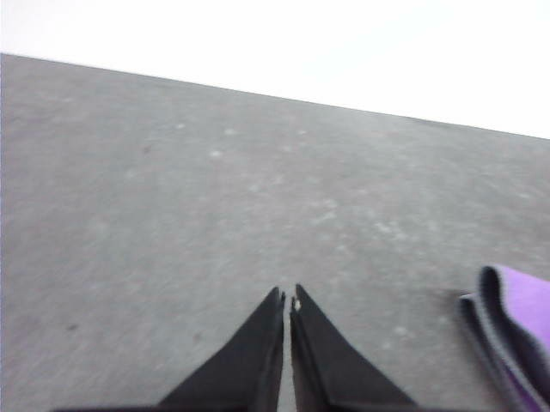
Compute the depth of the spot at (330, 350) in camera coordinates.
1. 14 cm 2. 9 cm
2

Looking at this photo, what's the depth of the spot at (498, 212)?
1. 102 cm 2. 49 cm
2

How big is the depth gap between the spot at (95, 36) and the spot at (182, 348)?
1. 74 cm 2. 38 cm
2

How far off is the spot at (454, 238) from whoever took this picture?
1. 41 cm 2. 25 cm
1

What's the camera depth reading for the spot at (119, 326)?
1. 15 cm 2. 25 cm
2

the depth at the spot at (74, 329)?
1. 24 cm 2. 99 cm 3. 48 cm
1

